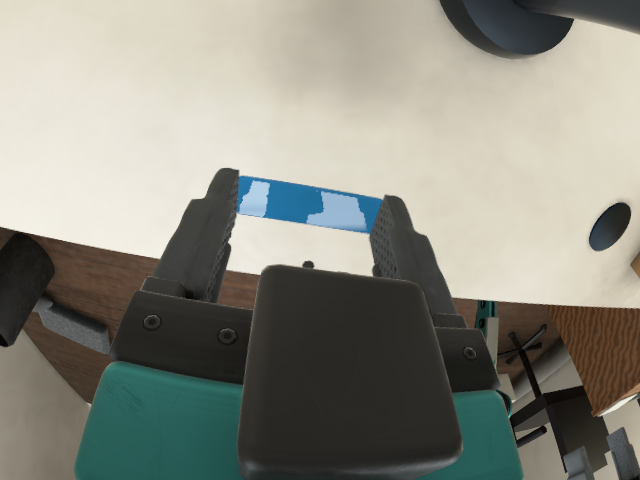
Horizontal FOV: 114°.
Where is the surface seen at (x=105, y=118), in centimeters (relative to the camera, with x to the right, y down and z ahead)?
(-16.2, -9.2, 19.3)

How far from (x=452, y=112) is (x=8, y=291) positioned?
5.655ft

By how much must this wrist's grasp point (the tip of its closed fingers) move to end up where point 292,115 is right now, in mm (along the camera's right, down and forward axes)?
(-13, -66, 45)

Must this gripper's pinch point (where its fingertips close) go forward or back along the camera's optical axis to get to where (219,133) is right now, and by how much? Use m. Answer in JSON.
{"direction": "forward", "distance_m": 0.051}

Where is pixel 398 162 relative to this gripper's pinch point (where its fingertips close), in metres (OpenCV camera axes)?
(0.063, -0.039, 0.068)

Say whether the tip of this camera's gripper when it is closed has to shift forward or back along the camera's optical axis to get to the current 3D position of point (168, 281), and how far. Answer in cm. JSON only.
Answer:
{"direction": "back", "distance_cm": 7.4}

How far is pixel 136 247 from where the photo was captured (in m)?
0.274

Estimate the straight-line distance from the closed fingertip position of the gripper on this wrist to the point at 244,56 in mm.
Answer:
108

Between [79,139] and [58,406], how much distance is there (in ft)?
11.873

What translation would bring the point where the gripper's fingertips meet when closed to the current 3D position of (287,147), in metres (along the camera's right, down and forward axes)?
(-0.017, -0.047, 0.060)

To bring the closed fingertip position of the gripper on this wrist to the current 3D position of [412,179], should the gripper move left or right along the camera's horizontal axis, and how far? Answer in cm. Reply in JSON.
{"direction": "right", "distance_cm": 7.6}

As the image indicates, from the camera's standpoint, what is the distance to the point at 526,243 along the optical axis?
0.913ft

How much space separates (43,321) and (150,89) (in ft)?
7.400

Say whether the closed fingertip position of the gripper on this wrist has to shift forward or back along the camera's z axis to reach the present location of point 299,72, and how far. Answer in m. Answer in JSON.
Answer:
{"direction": "forward", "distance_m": 0.026}

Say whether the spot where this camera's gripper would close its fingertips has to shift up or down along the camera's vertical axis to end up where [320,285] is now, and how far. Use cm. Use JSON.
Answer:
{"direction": "down", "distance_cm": 2.5}

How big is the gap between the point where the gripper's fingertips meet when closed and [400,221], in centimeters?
4.7

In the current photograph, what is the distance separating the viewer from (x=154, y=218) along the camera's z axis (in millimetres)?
253

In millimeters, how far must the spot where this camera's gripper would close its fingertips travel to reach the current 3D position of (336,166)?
81

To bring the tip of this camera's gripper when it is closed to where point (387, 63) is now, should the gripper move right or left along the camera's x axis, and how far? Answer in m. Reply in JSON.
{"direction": "right", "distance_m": 0.048}

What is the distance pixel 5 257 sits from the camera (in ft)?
3.332
